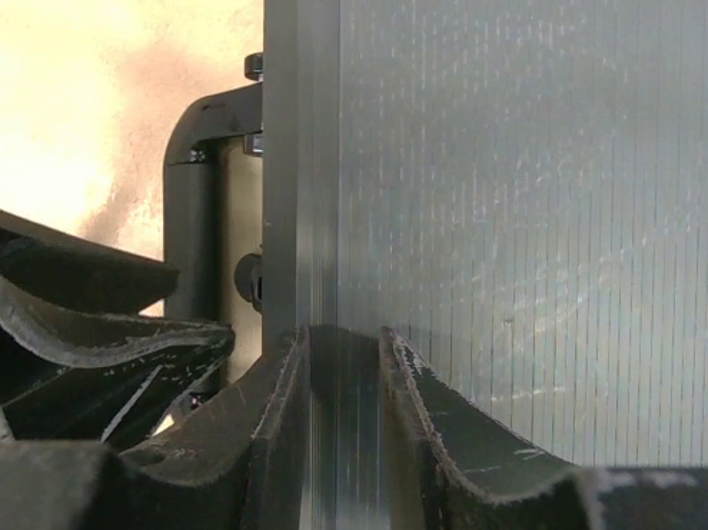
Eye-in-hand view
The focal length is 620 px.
Between the surface at (462, 386) and the surface at (190, 167), the one lying at greater depth is the surface at (190, 167).
The surface at (572, 370) has a depth from the camera of 146 mm.
The distance between the lens and the surface at (66, 422) is 144 mm.
The straight-line distance between the surface at (688, 162) and the surface at (462, 386) is 73 mm.
Along the camera's viewing axis, the surface at (85, 412) is 149 mm out.
